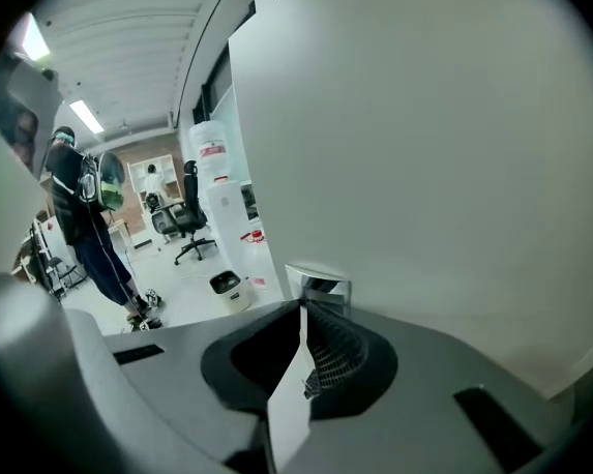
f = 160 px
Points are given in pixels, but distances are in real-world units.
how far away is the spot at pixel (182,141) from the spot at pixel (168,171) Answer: Approximately 0.89 m.
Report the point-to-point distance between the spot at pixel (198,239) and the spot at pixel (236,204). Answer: Approximately 1.53 m.
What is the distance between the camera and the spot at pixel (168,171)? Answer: Approximately 3.08 m.
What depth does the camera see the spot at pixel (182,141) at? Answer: Approximately 2.70 m.
